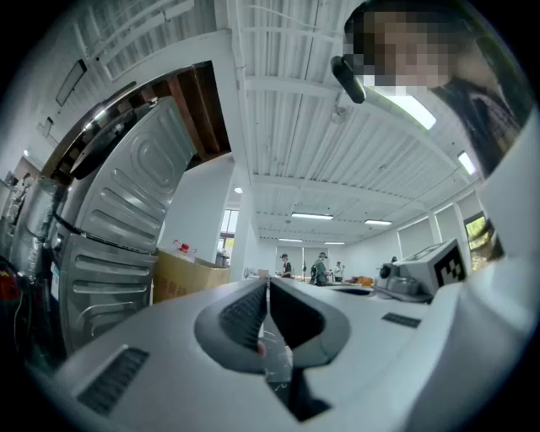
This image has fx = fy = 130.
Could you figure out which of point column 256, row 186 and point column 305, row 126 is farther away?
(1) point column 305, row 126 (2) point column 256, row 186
(2)
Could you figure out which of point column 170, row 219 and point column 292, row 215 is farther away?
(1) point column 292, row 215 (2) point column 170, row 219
(1)
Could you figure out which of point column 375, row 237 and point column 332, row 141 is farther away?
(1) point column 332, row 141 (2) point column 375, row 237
(2)
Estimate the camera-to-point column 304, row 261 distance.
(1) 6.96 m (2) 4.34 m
(2)
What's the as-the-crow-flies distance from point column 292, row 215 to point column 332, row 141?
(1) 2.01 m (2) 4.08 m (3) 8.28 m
(1)
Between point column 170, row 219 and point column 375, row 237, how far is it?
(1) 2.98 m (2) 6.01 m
(2)
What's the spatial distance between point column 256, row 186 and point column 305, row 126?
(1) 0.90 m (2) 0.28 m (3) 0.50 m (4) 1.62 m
(4)
